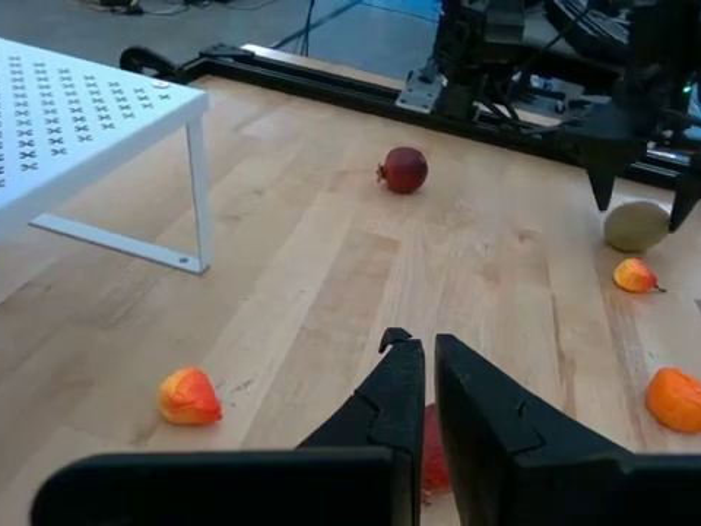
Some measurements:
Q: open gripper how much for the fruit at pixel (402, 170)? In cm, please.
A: 4.7 cm
